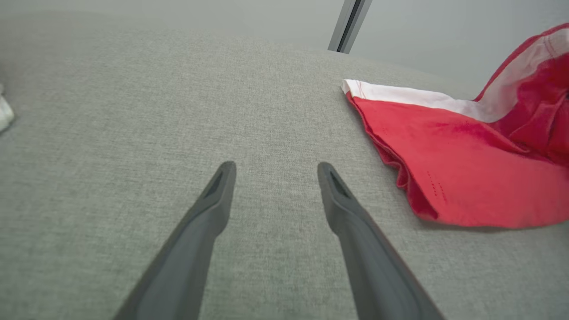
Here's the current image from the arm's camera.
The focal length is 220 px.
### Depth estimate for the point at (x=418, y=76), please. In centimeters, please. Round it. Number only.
31

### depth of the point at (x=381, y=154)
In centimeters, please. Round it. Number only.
17

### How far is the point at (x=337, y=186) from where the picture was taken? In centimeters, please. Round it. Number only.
9

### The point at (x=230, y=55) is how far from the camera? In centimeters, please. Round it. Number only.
24

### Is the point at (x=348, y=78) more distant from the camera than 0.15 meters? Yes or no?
Yes

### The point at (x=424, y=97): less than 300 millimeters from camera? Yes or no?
Yes

